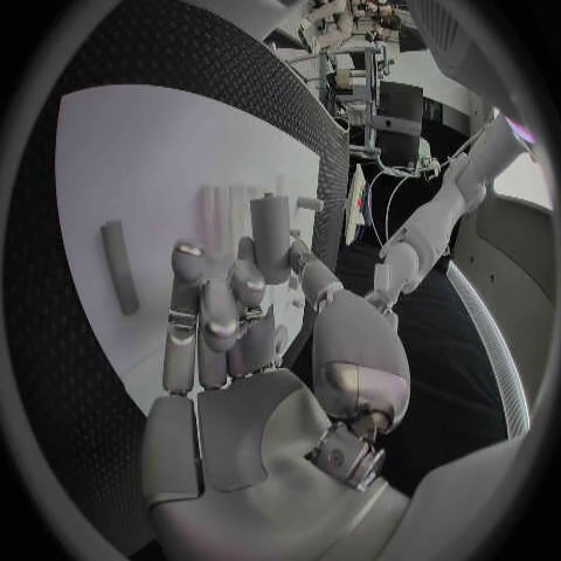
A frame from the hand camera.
Farther one, the spot at pixel (332, 254) or the spot at pixel (248, 198)? Answer in JSON.
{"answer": "spot at pixel (332, 254)"}
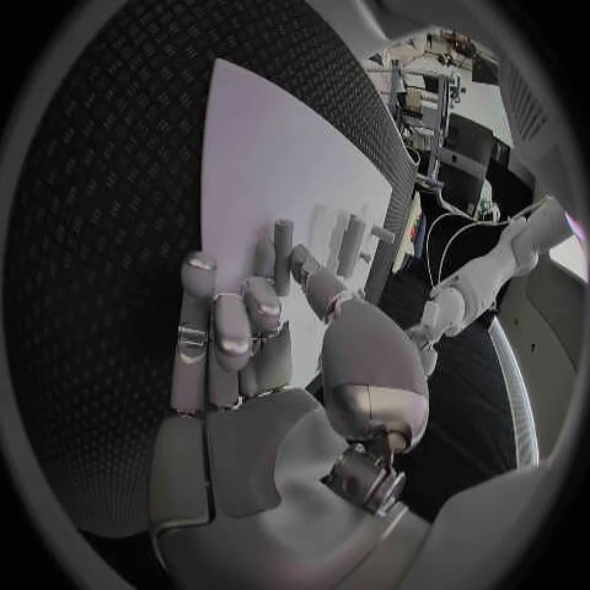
Farther one, the spot at pixel (271, 148) or the spot at pixel (305, 347)? Answer in JSON.
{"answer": "spot at pixel (305, 347)"}
